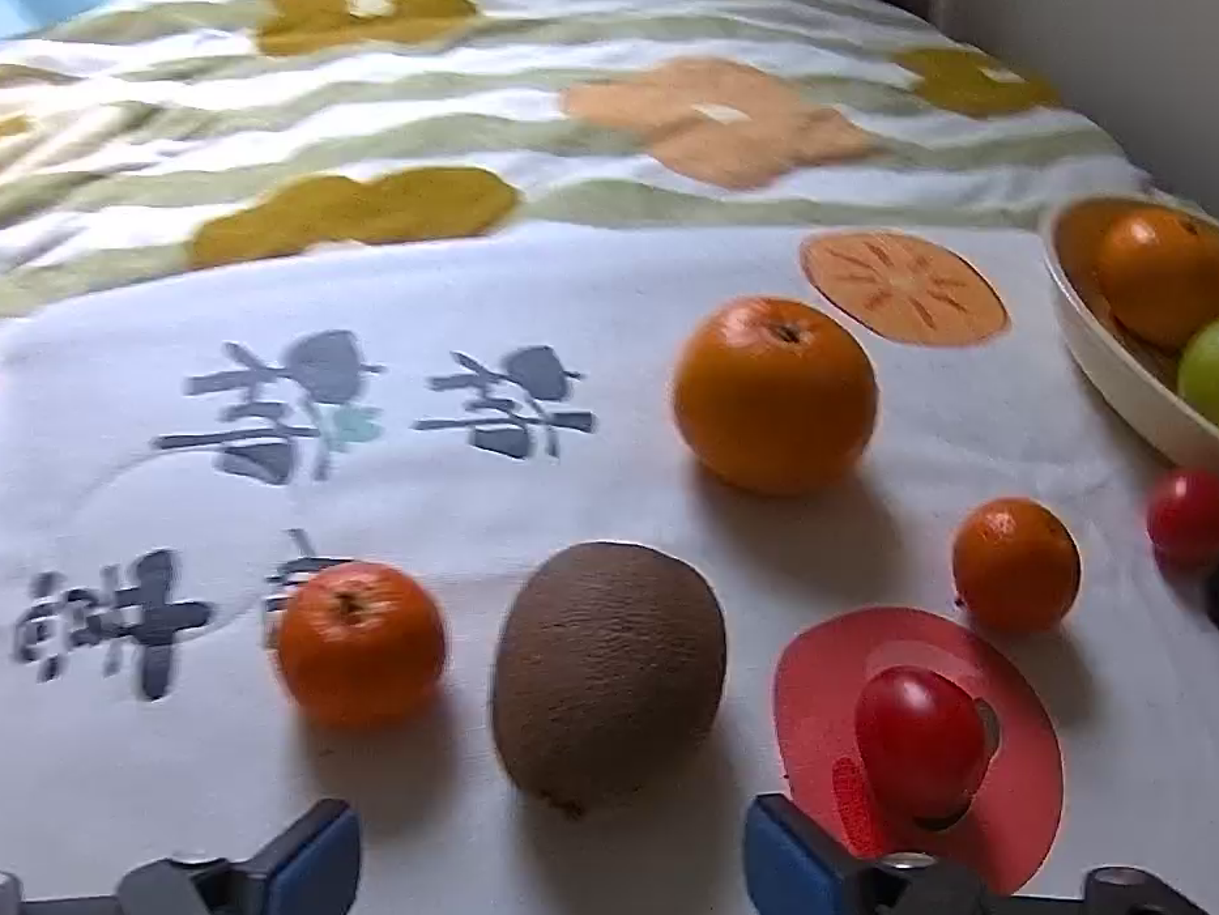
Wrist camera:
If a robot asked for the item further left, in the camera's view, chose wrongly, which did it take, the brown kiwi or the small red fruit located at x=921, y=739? the small red fruit
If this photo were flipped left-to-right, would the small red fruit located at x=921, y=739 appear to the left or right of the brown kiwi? left
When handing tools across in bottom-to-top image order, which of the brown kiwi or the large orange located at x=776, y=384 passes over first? the brown kiwi
